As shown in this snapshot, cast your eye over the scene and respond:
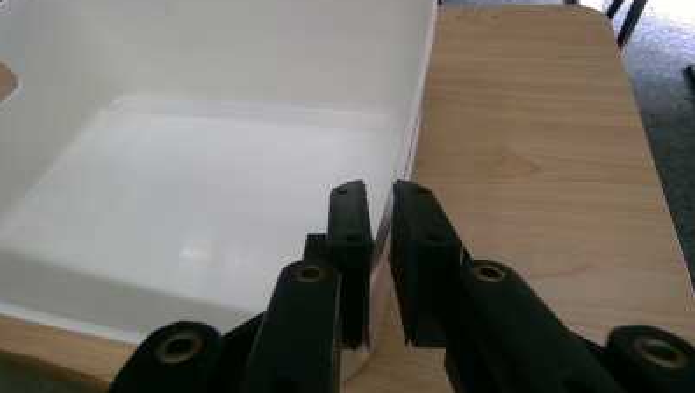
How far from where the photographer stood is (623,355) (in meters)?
0.056

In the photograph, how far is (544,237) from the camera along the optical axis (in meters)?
0.203

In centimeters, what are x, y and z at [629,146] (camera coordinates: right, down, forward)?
(17.0, -3.0, 23.2)

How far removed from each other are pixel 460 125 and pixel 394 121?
0.045 m

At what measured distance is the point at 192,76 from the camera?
287mm

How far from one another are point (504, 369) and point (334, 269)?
0.033 m

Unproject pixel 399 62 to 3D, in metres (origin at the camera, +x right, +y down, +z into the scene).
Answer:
(0.031, -0.081, 0.232)

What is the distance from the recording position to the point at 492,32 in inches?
12.40

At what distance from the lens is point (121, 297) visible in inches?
8.25

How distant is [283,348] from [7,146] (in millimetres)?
294

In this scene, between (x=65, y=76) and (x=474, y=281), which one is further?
(x=65, y=76)

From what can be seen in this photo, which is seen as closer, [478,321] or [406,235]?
[478,321]

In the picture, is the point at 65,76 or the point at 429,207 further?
the point at 65,76

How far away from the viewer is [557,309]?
7.11 inches

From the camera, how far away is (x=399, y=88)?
24.6 cm

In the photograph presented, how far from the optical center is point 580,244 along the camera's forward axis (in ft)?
0.651

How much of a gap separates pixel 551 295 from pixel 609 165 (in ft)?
0.313

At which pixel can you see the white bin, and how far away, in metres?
[206, 120], 0.289 metres
